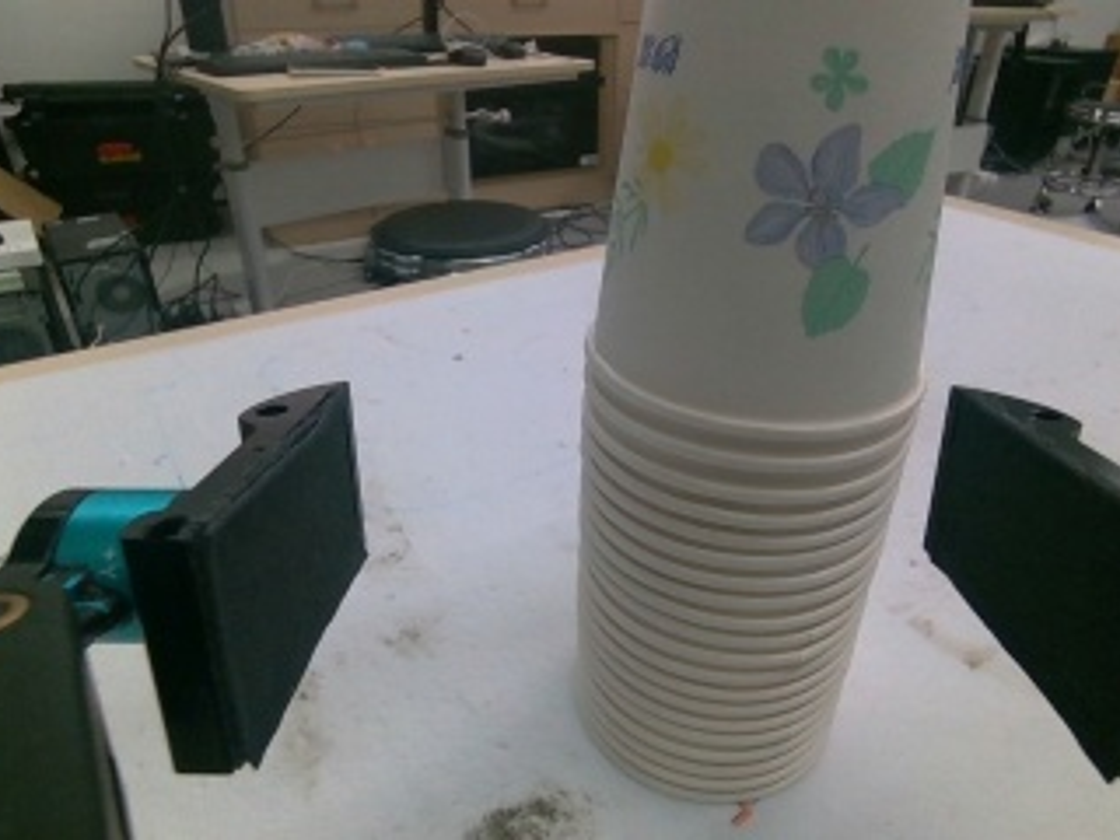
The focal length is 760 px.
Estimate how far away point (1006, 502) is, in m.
0.09
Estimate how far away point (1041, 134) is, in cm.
330.3
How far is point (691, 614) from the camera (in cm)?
16.0
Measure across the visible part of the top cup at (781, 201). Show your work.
True size ≈ 5.6 cm
Edges: (620, 180), (936, 223)
Size in the image = √((936 - 620)² + (223 - 180)²) = 319 px
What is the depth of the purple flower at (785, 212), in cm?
11.7
